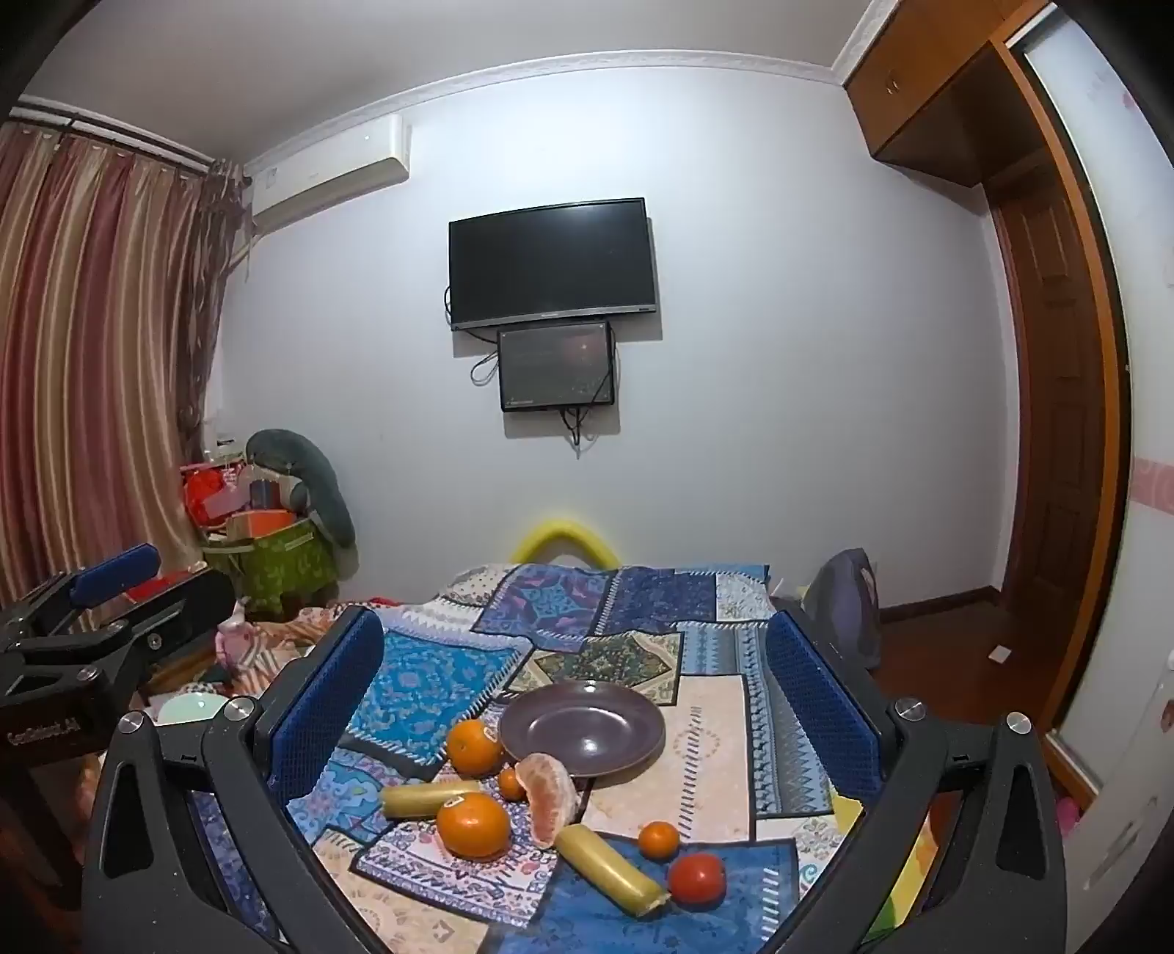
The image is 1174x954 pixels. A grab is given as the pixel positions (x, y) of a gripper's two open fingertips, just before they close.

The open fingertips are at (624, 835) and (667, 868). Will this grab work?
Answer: No

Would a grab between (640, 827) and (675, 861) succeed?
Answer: Yes

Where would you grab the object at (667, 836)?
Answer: [[626, 841], [690, 844]]

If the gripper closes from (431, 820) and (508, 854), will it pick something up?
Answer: Yes

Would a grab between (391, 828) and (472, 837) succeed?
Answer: No

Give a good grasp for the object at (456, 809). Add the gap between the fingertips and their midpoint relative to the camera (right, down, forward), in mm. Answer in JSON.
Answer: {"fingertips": [[430, 839], [522, 819]], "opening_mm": 88, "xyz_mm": [-88, 312, 319]}

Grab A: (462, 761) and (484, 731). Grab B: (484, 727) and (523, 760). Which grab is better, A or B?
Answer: A

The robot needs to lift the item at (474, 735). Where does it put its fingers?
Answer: [[443, 740], [505, 749]]

